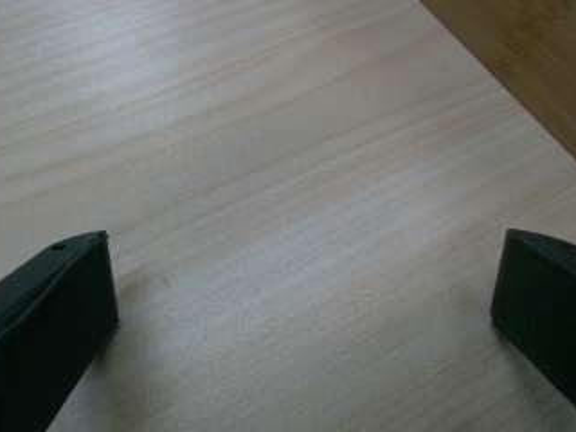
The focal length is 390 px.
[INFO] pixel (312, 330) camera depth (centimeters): 10
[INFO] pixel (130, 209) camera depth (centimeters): 11
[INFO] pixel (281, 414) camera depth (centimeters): 9
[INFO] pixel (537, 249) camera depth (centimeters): 8
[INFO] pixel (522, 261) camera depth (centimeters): 8
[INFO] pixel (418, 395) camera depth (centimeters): 10
